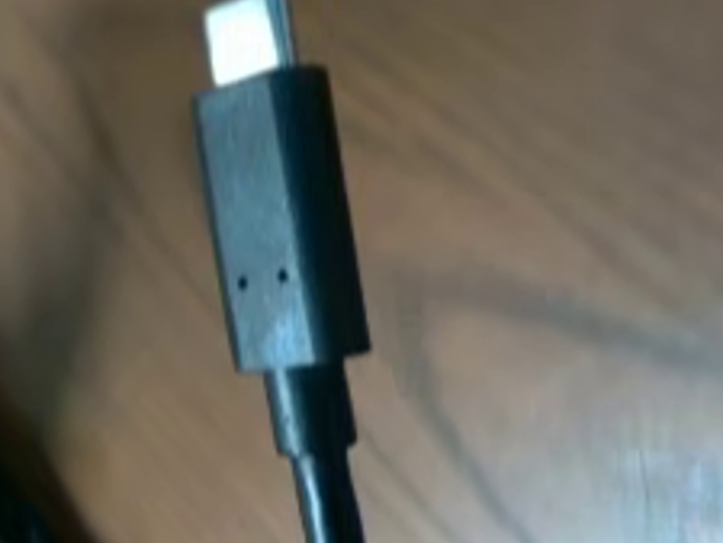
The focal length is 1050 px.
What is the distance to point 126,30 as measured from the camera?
407mm

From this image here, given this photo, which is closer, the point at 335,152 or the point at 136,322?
the point at 335,152

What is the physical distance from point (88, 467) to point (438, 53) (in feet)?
0.69

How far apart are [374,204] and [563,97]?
68 millimetres

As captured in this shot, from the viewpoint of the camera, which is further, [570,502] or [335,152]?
[570,502]

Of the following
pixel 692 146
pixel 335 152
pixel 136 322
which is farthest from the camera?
pixel 136 322

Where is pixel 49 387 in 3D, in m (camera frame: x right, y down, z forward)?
(-0.128, 0.048, 0.423)

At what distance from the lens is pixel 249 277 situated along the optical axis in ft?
0.30

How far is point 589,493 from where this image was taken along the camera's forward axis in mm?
268

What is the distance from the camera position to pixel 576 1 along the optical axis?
0.29 metres

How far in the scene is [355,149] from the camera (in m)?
0.33

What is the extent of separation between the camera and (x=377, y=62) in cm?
32.7

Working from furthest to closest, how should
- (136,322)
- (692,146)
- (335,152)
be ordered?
(136,322), (692,146), (335,152)

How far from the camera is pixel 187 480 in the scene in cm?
36.5

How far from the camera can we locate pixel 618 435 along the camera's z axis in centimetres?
26.5

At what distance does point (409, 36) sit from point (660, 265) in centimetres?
10.7

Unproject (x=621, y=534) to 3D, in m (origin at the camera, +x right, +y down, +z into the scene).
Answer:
(0.066, 0.067, 0.262)

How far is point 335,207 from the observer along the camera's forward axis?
0.296ft

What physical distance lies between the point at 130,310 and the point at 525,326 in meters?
0.17

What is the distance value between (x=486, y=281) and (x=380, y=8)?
95mm

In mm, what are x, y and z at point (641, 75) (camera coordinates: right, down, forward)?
(71, -49, 272)

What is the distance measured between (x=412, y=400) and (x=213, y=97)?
22.3 centimetres
